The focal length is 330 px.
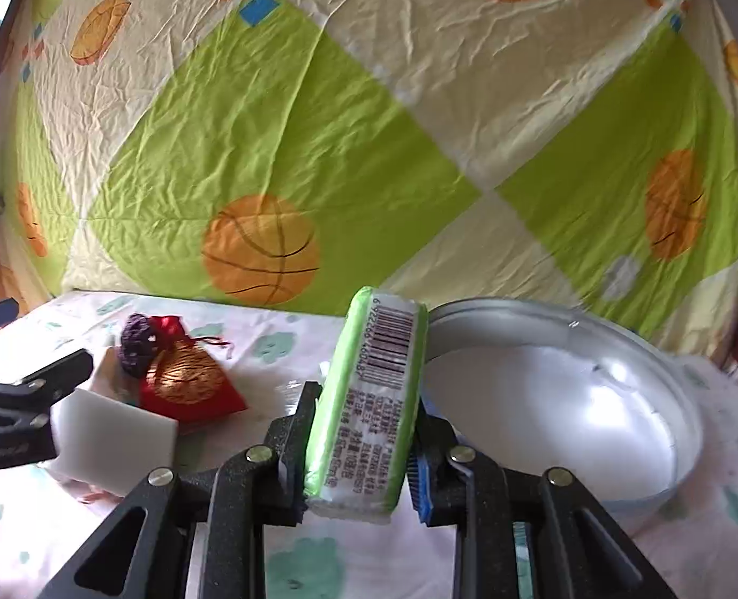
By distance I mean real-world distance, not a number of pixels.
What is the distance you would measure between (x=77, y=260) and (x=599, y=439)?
764mm

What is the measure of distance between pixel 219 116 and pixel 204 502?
0.36 m

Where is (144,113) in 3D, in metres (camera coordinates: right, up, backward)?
(-0.278, 0.238, -0.292)

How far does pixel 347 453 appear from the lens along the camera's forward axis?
7.6 cm

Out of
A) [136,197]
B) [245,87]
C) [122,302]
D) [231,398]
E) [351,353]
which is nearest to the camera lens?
[351,353]

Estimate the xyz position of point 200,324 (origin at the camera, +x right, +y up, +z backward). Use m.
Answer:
(-0.215, -0.032, -0.380)

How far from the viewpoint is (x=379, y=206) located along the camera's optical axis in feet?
1.10

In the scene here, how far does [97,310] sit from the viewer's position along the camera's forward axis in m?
0.39

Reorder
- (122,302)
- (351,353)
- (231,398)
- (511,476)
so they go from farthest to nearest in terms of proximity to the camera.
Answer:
(122,302) > (231,398) > (351,353) > (511,476)

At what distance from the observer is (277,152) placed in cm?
30.9

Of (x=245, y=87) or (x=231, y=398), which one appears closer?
(x=231, y=398)

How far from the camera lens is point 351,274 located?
1.264 feet

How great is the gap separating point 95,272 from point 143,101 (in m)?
0.30

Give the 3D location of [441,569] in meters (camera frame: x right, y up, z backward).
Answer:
(0.042, -0.149, -0.133)

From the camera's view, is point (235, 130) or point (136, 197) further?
point (136, 197)

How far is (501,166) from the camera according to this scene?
305 millimetres

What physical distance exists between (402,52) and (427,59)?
26 mm

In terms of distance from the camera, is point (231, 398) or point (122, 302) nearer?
point (231, 398)

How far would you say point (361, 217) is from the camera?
1.121 feet

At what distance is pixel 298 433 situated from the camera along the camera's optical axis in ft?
0.29

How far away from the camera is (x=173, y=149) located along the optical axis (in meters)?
0.31

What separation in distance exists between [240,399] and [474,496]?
0.21 metres

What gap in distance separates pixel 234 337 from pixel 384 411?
0.32 meters
